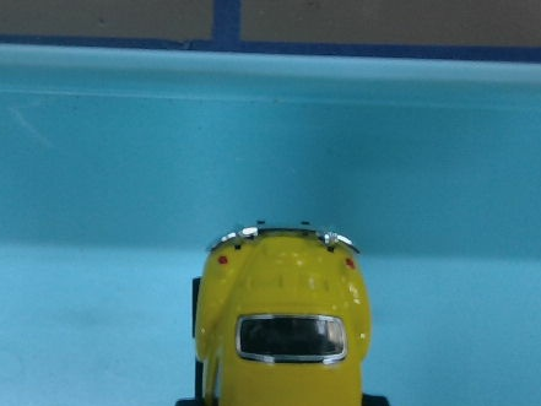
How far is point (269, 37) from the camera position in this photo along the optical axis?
0.683ft

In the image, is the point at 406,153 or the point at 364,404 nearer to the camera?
the point at 364,404

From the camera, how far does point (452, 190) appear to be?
222mm

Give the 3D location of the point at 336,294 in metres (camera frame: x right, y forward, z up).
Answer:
(0.016, 0.139, -0.023)

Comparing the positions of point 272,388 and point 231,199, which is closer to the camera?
point 272,388

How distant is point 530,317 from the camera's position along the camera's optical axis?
0.237 metres

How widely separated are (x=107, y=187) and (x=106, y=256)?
0.092 feet

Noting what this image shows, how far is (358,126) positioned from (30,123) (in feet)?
0.399

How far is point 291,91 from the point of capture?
0.207 metres

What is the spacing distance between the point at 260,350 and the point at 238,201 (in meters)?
0.092

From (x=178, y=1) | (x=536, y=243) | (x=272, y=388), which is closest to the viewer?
(x=272, y=388)

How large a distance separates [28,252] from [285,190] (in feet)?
0.337

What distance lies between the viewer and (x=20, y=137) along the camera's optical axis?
206 millimetres

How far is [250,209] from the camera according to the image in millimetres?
217

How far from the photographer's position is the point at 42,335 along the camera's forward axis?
0.737 ft

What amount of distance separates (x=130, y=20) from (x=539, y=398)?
0.226 m

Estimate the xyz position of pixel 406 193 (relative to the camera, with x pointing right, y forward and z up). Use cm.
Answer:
(5.2, 22.0, 0.4)

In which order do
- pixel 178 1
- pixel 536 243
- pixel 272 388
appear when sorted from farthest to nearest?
pixel 536 243 → pixel 178 1 → pixel 272 388

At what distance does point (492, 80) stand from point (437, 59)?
2.09 inches

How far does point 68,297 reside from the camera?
0.222 metres

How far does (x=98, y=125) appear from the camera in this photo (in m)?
0.207

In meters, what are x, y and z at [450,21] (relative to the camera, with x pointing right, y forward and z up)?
(0.066, 0.213, 0.066)

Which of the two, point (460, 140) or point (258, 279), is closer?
point (258, 279)
